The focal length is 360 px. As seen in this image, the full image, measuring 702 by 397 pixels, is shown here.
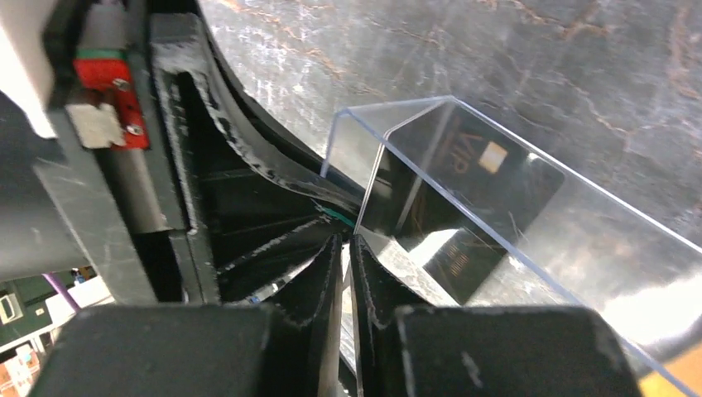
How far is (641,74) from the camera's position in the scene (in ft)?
0.37

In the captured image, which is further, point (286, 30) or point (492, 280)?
point (286, 30)

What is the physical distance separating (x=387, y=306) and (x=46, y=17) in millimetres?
87

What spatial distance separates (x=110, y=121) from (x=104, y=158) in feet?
0.03

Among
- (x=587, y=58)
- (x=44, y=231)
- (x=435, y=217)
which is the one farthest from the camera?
(x=435, y=217)

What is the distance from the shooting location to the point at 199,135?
96mm

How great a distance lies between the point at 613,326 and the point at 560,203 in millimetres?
54

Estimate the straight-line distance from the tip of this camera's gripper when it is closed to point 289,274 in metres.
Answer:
0.03

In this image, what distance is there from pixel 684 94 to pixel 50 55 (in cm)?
16.1

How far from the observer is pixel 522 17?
13.0 cm

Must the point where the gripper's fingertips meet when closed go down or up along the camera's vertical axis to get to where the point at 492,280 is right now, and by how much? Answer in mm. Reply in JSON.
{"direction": "down", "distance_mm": 22}

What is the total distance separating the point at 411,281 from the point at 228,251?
0.12m

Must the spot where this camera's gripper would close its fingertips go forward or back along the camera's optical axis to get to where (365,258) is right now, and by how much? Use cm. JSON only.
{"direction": "back", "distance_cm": 3.9}

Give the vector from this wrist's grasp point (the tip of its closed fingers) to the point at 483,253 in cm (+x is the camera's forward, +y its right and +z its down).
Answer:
(2.1, 6.5, 0.9)

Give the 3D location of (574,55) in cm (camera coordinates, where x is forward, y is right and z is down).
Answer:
(12.3, 7.8, -5.0)

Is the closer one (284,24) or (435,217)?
(435,217)

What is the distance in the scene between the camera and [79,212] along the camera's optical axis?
7.7 centimetres

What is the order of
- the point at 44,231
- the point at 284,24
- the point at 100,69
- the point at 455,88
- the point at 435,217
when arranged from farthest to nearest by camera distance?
the point at 284,24 > the point at 435,217 > the point at 455,88 > the point at 44,231 > the point at 100,69

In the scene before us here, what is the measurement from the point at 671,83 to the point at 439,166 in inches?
3.51

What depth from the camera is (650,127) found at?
115 mm

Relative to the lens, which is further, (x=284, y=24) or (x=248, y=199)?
(x=284, y=24)

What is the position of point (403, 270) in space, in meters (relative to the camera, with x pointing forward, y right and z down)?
(0.219, 0.033, 0.043)

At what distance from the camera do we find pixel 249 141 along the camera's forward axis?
0.10 m

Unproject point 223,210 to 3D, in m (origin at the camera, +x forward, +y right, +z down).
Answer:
(0.118, -0.042, 0.003)

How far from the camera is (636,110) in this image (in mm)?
116

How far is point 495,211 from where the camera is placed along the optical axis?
0.16 metres

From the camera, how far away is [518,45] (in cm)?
13.4
